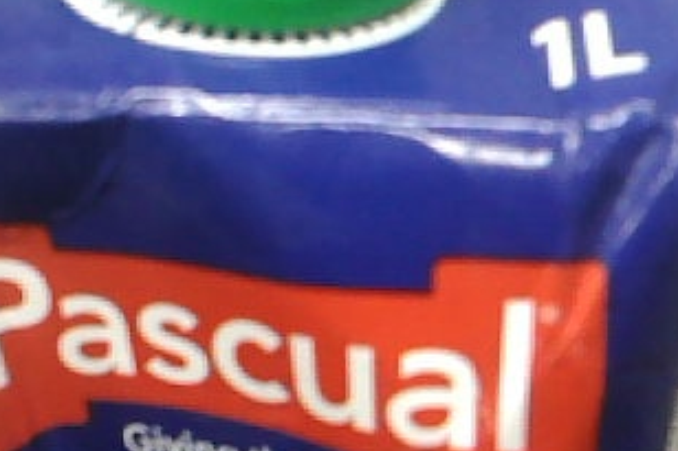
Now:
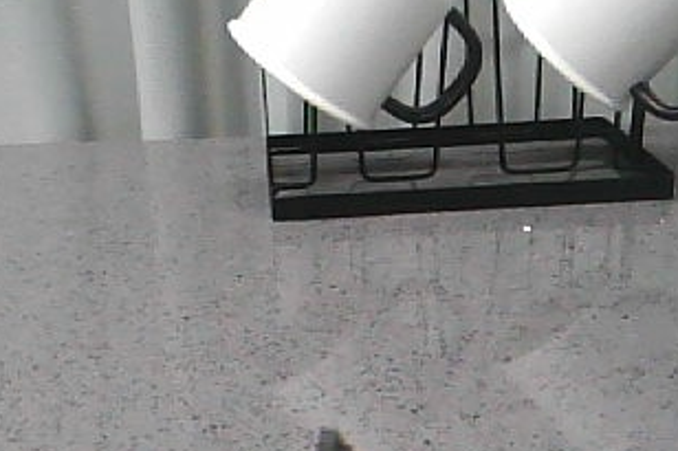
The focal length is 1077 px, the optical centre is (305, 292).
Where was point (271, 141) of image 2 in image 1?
hidden
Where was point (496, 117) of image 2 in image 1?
hidden
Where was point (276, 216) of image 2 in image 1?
hidden
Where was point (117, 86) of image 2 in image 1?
out of view
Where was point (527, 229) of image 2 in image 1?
out of view
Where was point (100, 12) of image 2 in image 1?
out of view
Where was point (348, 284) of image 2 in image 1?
out of view
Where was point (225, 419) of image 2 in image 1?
out of view
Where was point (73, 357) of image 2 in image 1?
out of view
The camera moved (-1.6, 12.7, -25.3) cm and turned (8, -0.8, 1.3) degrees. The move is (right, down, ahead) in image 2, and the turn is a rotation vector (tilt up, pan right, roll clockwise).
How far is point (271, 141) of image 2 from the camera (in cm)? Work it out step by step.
In image 1: hidden, so can't triangulate
Depth by eye ≈ 70.4 cm
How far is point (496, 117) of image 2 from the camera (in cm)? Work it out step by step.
In image 1: hidden, so can't triangulate
Depth by eye ≈ 75.0 cm
